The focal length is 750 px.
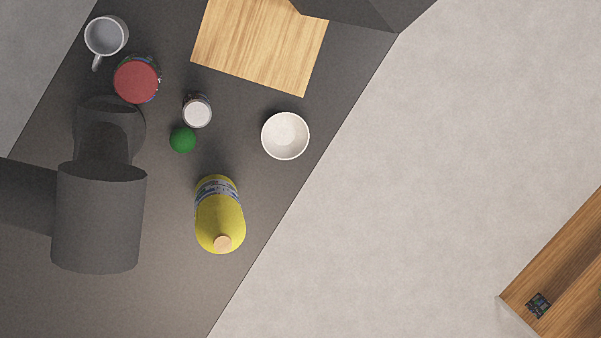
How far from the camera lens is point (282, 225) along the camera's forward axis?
99.37 inches

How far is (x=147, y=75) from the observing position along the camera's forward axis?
4.363ft

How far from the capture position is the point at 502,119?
255.3 centimetres

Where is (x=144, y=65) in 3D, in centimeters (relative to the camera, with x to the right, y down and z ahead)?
(-27.5, -18.3, 132.5)

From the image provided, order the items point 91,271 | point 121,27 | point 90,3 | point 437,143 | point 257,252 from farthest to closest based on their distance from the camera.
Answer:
point 437,143, point 90,3, point 257,252, point 121,27, point 91,271

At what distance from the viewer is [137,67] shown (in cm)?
132.4

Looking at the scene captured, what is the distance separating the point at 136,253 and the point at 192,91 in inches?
23.42

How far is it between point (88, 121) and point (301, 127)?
0.419m

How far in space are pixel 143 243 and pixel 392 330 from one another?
1380 millimetres

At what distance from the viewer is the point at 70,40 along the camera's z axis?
2290 millimetres

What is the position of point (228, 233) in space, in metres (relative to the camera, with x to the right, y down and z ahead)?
(-0.120, 0.107, 1.251)

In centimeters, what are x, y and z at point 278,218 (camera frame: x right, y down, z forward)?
(-4.5, 10.2, 155.9)

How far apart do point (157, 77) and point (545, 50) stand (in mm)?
1607

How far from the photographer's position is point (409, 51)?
96.55 inches

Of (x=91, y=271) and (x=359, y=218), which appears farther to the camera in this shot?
(x=359, y=218)

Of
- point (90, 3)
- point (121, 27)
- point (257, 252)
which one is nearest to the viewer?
point (121, 27)

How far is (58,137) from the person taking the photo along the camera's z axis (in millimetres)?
1457

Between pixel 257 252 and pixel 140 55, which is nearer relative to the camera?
pixel 140 55

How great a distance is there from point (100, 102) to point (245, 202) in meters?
0.351

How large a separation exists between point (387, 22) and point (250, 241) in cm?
84.4

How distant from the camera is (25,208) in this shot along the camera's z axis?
0.902 meters

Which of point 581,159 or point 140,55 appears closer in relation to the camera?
point 140,55

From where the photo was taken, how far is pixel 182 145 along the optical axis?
144.4cm
